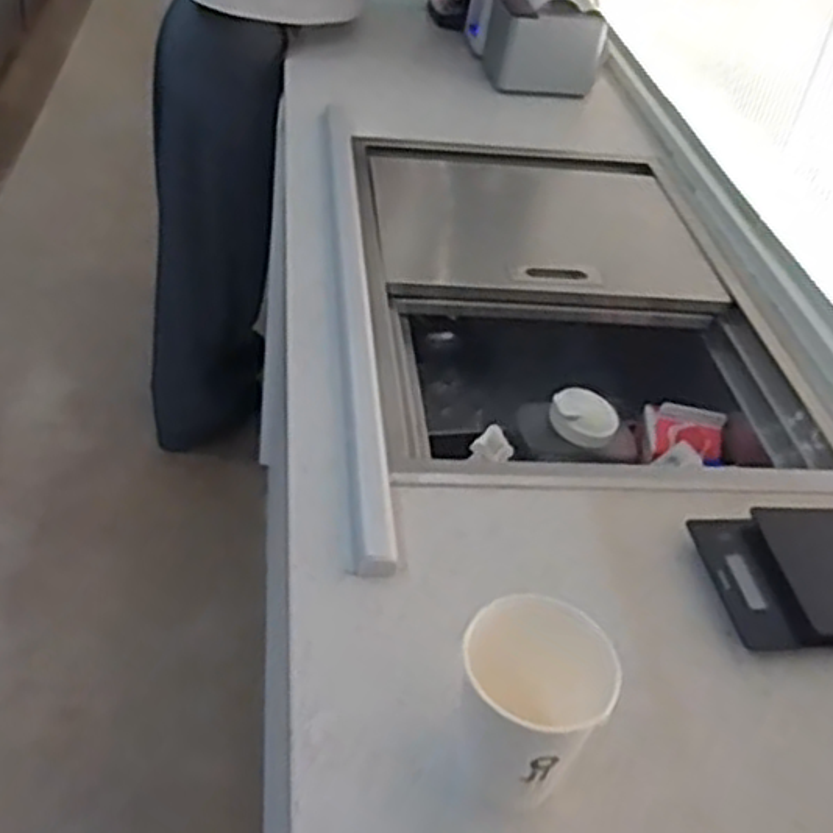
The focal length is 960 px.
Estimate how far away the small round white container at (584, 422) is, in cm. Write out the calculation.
Opposite edges: (549, 419), (620, 419)
Real size ≈ 7.3 cm
Size in pixels = 620 − 549 = 71 px
Depth = focal length × real size / size in pixels = 960 × 7.3 / 71 = 98.7 cm
